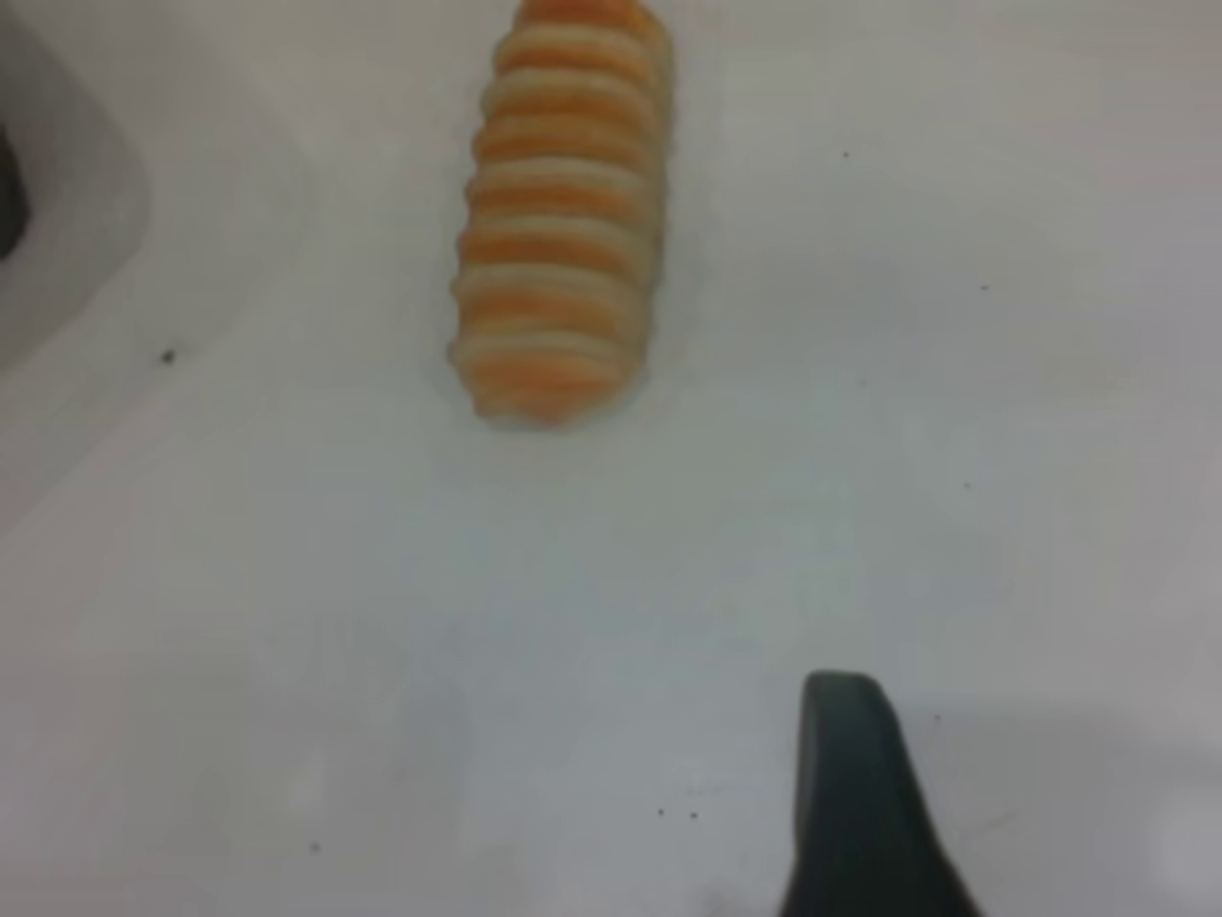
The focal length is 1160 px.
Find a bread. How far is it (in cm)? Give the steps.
Location: (566, 211)
Edge pixels: (466, 199), (663, 220)
Apparent size = sqrt((663 - 466)^2 + (220 - 199)^2) = 198 px
Actual size ≈ 6.4 cm
Distance = focal length * actual size / apparent size = 1160 * 6.4 / 198 = 37.5 cm
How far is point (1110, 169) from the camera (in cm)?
38.8
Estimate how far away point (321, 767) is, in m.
0.364
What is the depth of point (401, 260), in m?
0.407
